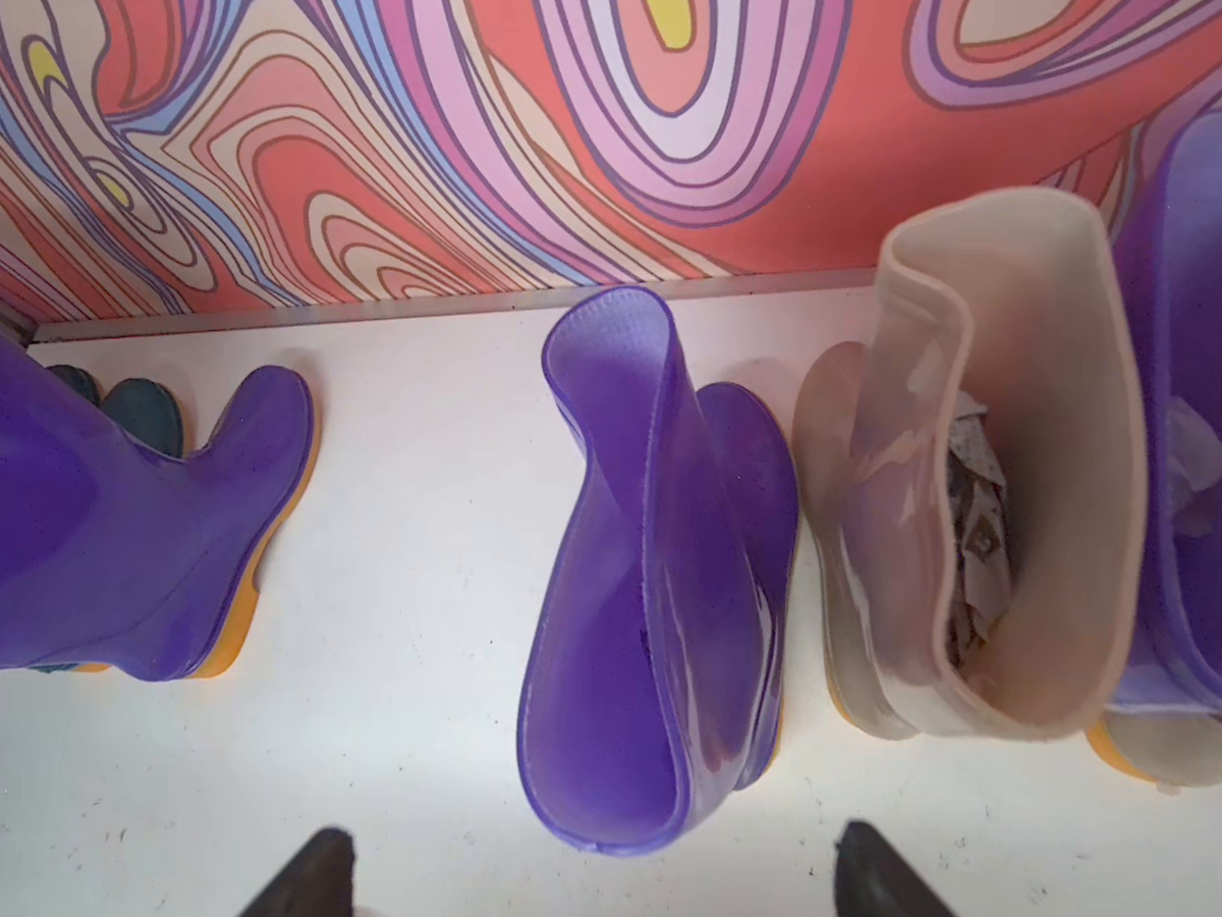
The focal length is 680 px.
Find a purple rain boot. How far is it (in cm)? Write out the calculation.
Position in the image: (648, 722)
Endpoints: (642, 852), (677, 337)
Span in the image = √((677 - 642)² + (852 - 337)²) = 516 px
True span ≈ 13.8 cm
Distance = focal length × true span / span in the image = 680 × 13.8 / 516 = 18.2 cm
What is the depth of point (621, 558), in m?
0.200
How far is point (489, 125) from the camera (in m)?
0.495
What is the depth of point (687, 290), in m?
0.584
